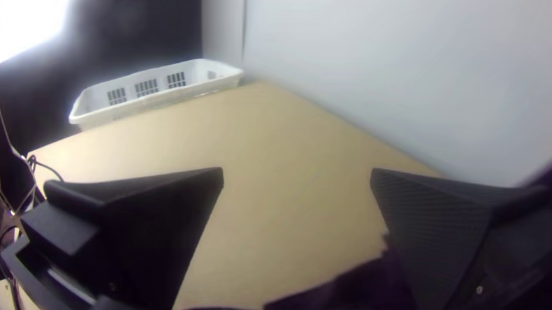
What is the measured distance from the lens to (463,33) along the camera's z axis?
1.093ft

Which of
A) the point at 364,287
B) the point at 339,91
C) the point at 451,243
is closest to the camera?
the point at 451,243

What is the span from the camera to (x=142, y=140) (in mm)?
460

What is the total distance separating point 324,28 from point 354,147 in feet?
1.270

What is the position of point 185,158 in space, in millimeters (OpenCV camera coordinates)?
(-169, 12, 429)

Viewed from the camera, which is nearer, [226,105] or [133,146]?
[133,146]

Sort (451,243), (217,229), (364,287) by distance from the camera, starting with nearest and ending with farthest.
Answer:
1. (451,243)
2. (364,287)
3. (217,229)

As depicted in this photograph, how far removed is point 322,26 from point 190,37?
1067 millimetres

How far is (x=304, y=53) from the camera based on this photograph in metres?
0.734

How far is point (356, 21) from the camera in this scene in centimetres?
53.7

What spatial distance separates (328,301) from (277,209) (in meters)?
0.162

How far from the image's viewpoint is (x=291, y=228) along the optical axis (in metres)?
0.325

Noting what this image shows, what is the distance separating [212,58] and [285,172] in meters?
1.188

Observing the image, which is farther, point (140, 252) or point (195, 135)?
point (195, 135)

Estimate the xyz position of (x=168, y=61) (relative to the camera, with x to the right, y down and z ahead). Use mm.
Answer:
(-703, -565, 1334)

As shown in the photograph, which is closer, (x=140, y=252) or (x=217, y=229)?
(x=140, y=252)

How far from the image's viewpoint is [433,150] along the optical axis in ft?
1.638

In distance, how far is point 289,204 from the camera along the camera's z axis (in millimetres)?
360

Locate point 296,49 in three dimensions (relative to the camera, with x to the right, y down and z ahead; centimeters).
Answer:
(6.7, -35.7, 75.6)

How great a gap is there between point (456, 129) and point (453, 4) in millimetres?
283

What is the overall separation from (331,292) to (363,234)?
0.104 m

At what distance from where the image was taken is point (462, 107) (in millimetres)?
404

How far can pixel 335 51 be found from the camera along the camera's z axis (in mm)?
632
